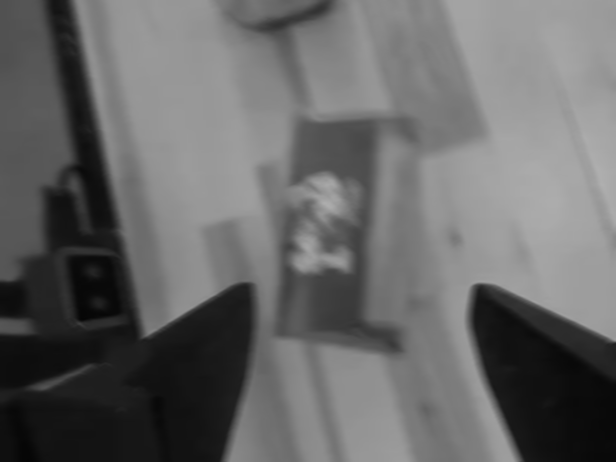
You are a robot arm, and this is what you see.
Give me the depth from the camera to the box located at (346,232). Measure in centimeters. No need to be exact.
About 13cm.
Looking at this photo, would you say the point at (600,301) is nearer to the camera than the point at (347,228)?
Nope.
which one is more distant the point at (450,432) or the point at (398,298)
The point at (450,432).
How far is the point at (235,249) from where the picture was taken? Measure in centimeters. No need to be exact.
About 27cm.
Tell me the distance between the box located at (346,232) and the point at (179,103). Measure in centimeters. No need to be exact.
About 20cm.
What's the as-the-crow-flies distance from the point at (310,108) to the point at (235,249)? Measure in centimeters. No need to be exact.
About 10cm.
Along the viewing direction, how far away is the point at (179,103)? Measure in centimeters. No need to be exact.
About 29cm.
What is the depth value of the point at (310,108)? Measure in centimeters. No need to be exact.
About 27cm.
